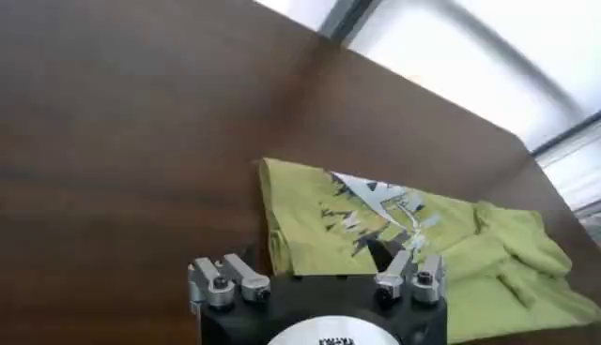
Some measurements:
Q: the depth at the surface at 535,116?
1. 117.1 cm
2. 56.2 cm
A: 1
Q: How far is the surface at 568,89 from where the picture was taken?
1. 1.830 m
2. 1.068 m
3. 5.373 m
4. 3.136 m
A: 2
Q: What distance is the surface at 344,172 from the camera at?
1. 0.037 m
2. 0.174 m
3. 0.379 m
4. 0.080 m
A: 3
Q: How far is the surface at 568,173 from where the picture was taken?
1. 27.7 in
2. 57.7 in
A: 2
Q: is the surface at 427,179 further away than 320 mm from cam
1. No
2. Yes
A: 2
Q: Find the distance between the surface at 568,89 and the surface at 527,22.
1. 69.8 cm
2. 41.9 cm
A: 2
